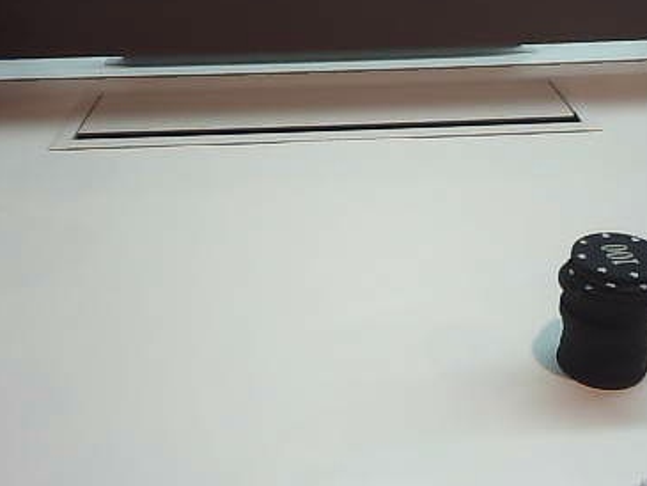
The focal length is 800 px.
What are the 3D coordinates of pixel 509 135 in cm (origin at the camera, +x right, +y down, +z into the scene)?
(13.5, -7.8, 57.6)

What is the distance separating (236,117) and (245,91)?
6.1 centimetres

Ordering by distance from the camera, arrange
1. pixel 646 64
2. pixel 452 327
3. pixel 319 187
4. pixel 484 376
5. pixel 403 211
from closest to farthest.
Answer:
pixel 484 376, pixel 452 327, pixel 403 211, pixel 319 187, pixel 646 64

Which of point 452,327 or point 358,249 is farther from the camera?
point 358,249

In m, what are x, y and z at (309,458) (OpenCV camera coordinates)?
(-0.005, 0.083, 0.311)

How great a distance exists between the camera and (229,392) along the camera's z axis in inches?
13.65

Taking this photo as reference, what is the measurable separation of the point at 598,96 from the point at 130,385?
45.3cm

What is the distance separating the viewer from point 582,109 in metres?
0.616

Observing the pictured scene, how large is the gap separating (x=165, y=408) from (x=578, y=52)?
1.802 ft

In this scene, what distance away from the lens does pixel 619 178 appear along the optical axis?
510 mm

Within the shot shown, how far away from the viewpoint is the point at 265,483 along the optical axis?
0.302 meters

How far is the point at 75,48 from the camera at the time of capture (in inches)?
27.44

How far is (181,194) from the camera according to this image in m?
0.515

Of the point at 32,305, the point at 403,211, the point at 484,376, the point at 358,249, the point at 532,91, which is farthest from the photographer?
the point at 532,91

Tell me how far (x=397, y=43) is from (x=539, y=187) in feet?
0.805

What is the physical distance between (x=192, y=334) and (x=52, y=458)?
0.287 ft

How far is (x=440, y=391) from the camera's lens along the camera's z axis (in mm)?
341

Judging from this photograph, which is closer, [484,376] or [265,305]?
[484,376]

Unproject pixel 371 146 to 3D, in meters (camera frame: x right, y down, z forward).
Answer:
(0.034, -0.069, 0.569)

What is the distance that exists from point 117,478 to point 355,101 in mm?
410

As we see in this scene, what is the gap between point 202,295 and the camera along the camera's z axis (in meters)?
0.413

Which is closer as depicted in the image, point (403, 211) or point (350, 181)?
point (403, 211)

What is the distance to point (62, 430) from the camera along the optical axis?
1.090 feet
